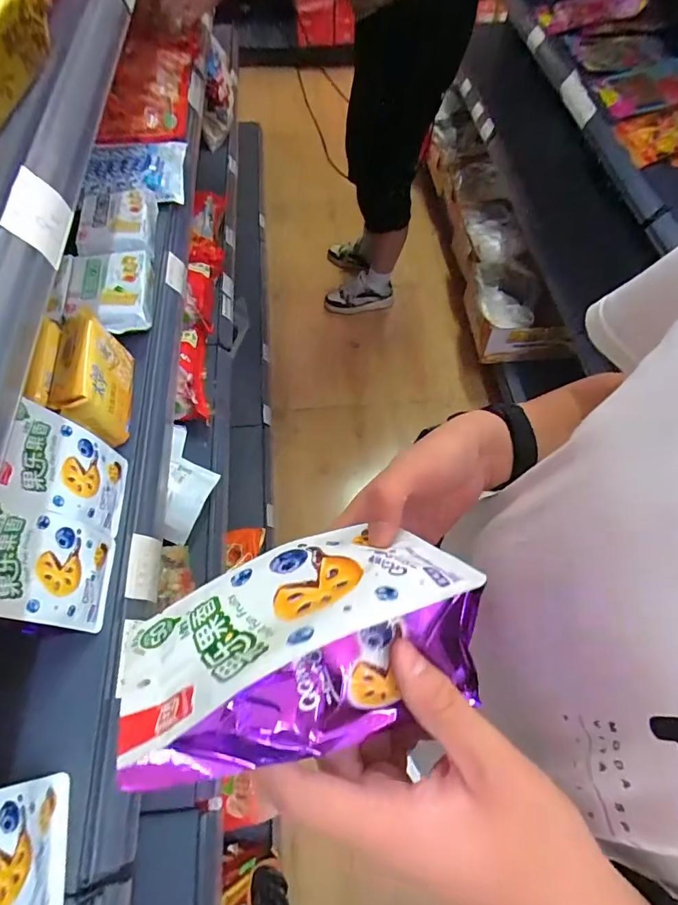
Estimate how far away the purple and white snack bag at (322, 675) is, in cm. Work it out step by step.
Edge pixels: (119, 687), (478, 608)
Real size ~ 17.9 cm
Size in pixels = sqrt((478 - 119)**2 + (687 - 608)**2) = 368 px
Focal length ~ 460 px
Depth = focal length * real size / size in pixels = 460 * 17.9 / 368 = 22.4 cm
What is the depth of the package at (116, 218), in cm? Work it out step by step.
Edge pixels: (78, 224), (156, 223)
Real size ~ 12.2 cm
Size in pixels = sqrt((156 - 78)**2 + (224 - 223)**2) = 78 px
Depth = focal length * real size / size in pixels = 460 * 12.2 / 78 = 71.9 cm
